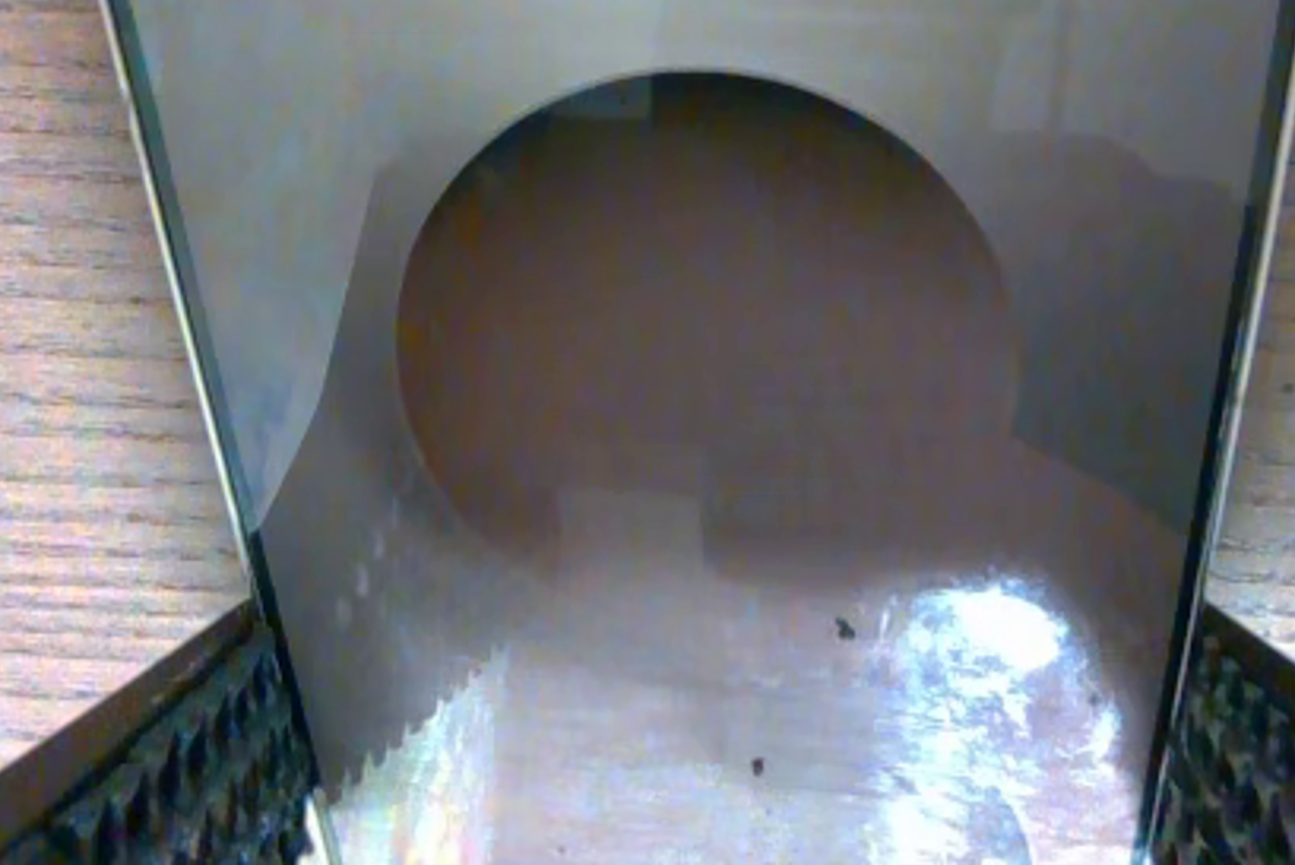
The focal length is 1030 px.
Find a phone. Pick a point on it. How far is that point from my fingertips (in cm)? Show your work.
Where the fingertips would meet: pixel (746, 660), depth ≈ 9.5 cm
Phone: pixel (707, 58), depth ≈ 6.9 cm
Ahead = object depth - fingertip depth = 6.9 - 9.5 = -2.6 cm
Right of the fingertips ≈ -0.2 cm
Down from the fingertips ≈ -5.0 cm
Straight-line distance = sqrt(ahead^2 + right^2 + down^2) = sqrt((-2.6)^2 + (-0.2)^2 + (-5.0)^2) = 5.6 cm
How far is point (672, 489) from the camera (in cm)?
8.1
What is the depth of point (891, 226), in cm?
7.3
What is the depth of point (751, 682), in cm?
8.8
